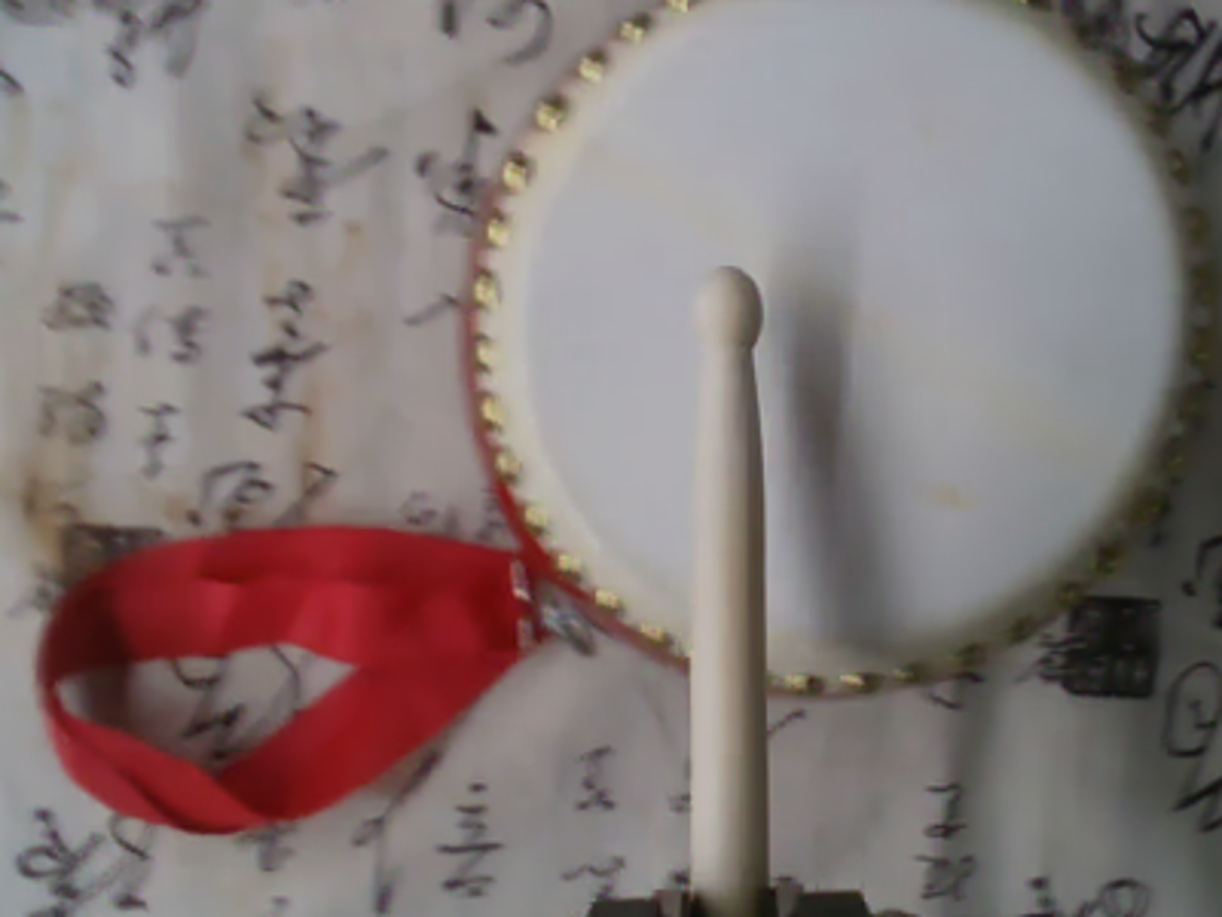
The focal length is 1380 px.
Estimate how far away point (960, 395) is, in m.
0.297
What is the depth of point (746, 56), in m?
0.291
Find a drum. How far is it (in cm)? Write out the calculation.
Location: (875, 148)
Opposite edges: (468, 345), (1208, 345)
Span in pixels = 1208 - 468 = 740 px
True span ≈ 16.3 cm
Distance = focal length * true span / span in pixels = 1380 * 16.3 / 740 = 30.4 cm
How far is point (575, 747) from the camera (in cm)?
41.8
